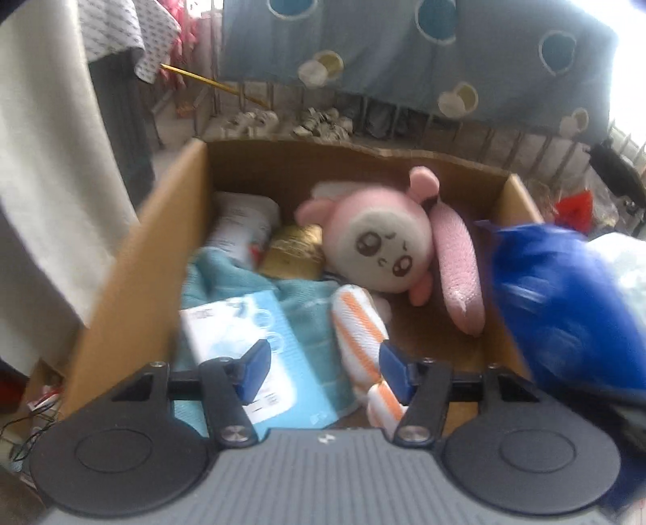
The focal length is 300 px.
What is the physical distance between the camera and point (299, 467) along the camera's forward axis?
5.1 centimetres

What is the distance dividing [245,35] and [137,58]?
636 millimetres

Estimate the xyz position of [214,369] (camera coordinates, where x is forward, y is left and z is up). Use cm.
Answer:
(9.2, 3.7, -3.0)

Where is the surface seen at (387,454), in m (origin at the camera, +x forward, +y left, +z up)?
(0.054, -0.013, -0.037)

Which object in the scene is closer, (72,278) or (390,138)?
(72,278)

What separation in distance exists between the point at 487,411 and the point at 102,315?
17.7 centimetres

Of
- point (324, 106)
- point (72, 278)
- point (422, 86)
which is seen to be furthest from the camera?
point (324, 106)

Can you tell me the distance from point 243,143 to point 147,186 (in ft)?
3.05

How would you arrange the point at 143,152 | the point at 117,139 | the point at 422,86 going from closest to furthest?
1. the point at 117,139
2. the point at 143,152
3. the point at 422,86

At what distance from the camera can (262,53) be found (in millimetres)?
1067

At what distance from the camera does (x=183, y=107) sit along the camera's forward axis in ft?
4.07

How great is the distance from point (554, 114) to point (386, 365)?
59.54 inches

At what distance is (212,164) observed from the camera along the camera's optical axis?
0.873ft

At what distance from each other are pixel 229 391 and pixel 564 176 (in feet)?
5.79

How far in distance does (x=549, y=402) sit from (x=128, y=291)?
20.5 centimetres

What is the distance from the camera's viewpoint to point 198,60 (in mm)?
1171

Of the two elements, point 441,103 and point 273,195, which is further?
point 441,103

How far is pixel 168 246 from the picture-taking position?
0.661 feet

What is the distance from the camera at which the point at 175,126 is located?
1.21 meters

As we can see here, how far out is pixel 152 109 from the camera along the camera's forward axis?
112.4 centimetres

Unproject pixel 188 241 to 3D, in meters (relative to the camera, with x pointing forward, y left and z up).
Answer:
(0.233, 0.115, 0.031)

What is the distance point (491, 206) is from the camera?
0.886 feet

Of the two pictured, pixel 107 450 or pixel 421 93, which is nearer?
pixel 107 450
